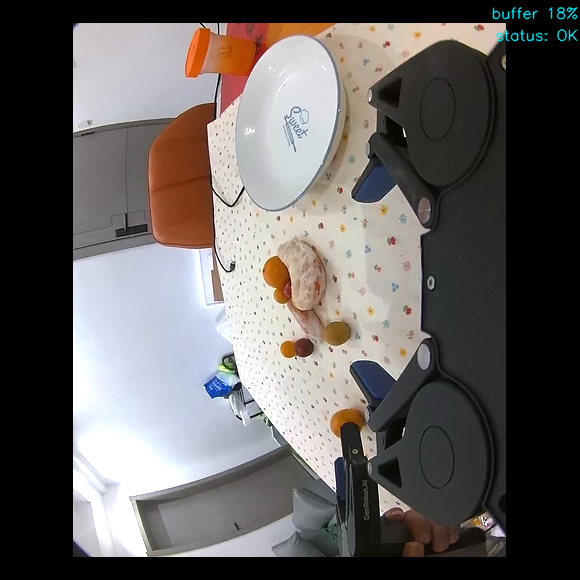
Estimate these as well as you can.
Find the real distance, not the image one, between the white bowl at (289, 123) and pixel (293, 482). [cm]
293 cm.
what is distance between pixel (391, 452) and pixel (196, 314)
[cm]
189 cm.
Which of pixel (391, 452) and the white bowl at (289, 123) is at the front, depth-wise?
Pixel (391, 452).
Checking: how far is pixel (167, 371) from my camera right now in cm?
173 cm.
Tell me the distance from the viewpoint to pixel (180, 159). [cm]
64 cm.
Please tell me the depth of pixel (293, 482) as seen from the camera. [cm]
204 cm.
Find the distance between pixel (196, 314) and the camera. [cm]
178 cm.
